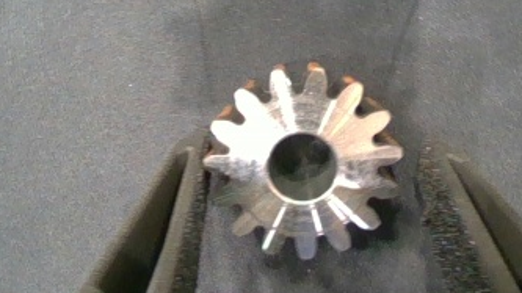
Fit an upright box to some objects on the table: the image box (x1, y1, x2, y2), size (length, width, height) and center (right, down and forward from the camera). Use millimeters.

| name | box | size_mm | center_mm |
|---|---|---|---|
| silver metal gear | [204, 63, 403, 259] | [41, 40, 23] | [10, 2, 121] |

